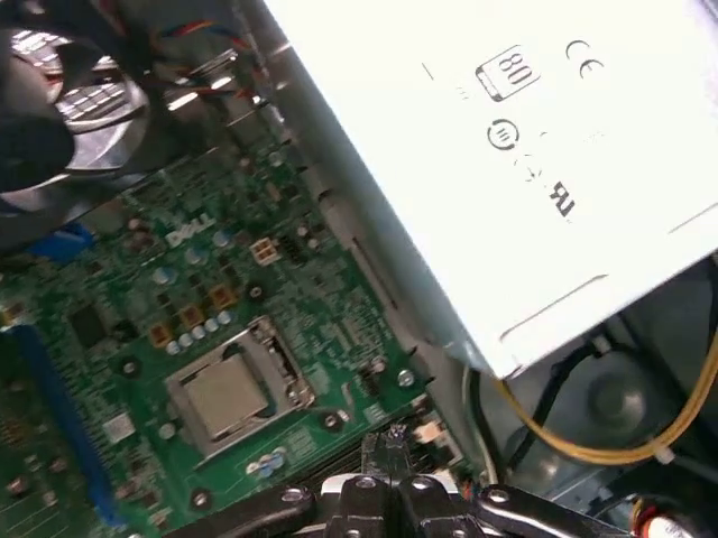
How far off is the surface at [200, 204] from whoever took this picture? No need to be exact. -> 23 centimeters.
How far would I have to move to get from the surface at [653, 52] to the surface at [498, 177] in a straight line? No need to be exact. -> 4 centimeters.
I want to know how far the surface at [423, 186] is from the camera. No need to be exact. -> 9 centimeters.
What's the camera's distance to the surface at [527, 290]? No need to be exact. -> 9 centimeters.
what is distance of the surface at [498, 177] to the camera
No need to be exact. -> 9 centimeters.
